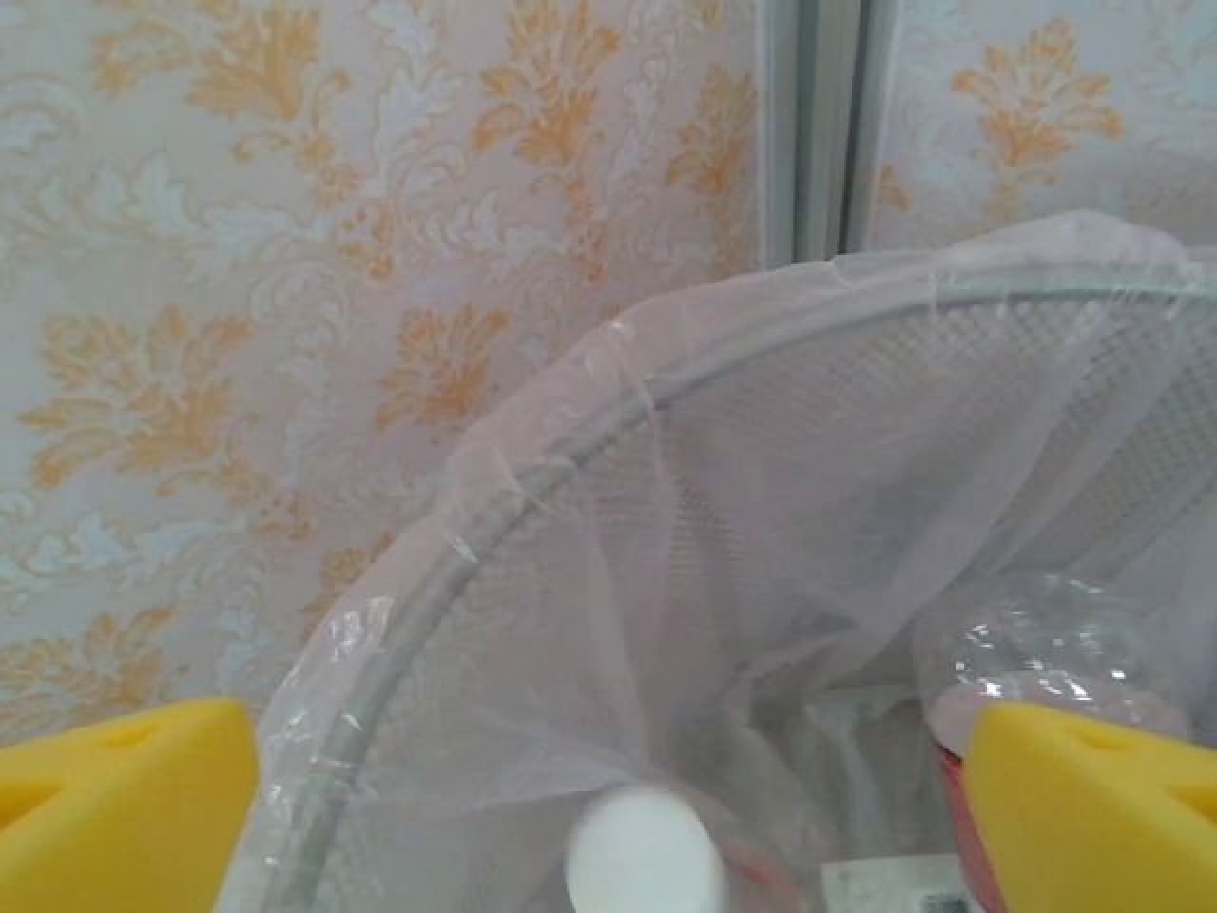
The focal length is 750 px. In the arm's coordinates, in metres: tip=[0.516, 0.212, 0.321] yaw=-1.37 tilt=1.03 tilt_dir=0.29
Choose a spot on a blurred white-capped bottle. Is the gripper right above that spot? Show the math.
Blurred white-capped bottle: at (643, 856)
Going straight down, the gripper lands at: (647, 789)
Error right in the picture ≈ 0.000 m
Error up in the picture ≈ -0.011 m
Picture right, in the arm's axes = (cos(yaw), sin(yaw)) = (cos(-1.37), sin(-1.37)) = (0.199, -0.980)
Picture up, in the arm's axes = (-sin(yaw), cos(yaw)) = (0.980, 0.199)
Move = error right × picture right + error up × picture up = 0.000 × (0.199, -0.980) + (-0.011) × (0.980, 0.199) = (-0.011, -0.002) m
Target = tip + move = (0.516, 0.212) + (-0.011, -0.002) = (0.505, 0.210) m
Length of the move = √((-0.011)² + (-0.002)²) = 0.011 m
Lined up (within 0.02 m)? 0.011 < 0.02, so yes
